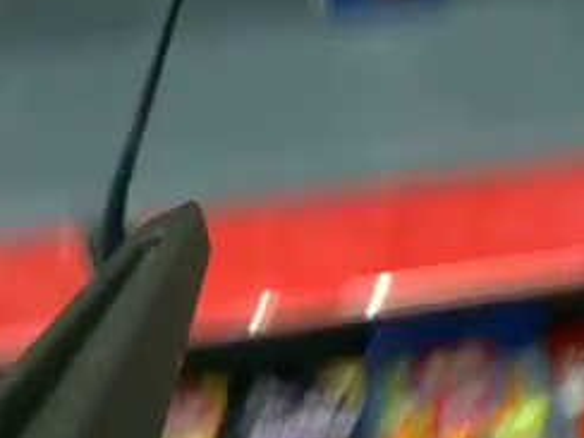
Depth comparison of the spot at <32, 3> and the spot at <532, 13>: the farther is the spot at <32, 3>.
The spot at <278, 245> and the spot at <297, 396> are 46 centimeters apart.
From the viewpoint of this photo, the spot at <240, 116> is 33 centimeters away.
